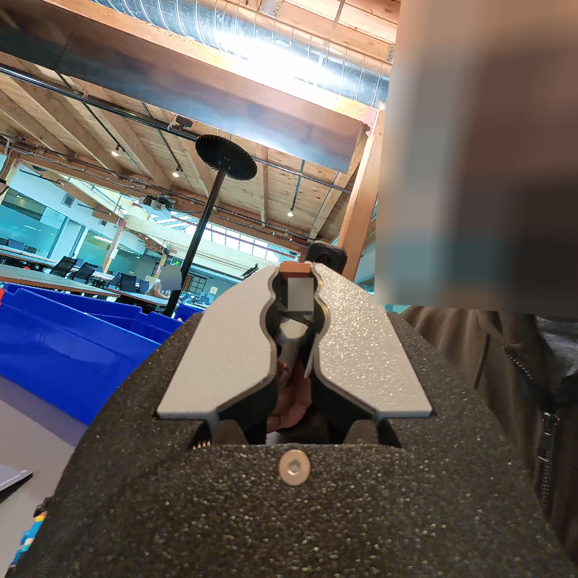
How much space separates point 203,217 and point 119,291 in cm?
268.9

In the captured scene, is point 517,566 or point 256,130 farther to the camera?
point 256,130

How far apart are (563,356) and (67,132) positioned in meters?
7.230

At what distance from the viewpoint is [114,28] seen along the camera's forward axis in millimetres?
2222

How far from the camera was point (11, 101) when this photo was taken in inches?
182.70

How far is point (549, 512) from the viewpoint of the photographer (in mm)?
169

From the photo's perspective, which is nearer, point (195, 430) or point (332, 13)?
point (195, 430)

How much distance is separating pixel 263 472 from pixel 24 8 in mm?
3937

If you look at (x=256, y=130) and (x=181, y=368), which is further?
(x=256, y=130)

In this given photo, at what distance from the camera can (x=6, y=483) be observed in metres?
0.175

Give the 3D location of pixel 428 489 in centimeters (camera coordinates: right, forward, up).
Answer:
(2.5, 4.6, -3.5)

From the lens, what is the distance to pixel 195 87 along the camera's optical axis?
2234mm

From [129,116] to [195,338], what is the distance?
15.396 feet

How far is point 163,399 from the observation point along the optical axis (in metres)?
0.067

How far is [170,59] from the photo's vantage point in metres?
2.242

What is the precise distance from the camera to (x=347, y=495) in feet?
0.151

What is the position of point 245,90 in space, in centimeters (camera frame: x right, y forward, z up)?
(-37.2, 227.1, 170.6)
